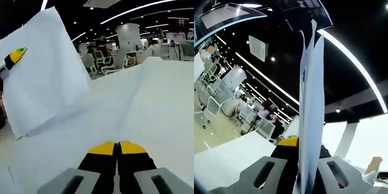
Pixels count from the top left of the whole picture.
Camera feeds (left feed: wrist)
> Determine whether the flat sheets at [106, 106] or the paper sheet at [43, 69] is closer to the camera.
The paper sheet
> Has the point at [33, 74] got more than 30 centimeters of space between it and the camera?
No
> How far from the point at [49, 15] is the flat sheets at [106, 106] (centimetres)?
27.5 centimeters
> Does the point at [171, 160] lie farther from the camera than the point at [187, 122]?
No
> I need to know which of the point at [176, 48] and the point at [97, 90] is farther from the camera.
The point at [176, 48]
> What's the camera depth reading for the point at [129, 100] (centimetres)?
25.1 centimeters
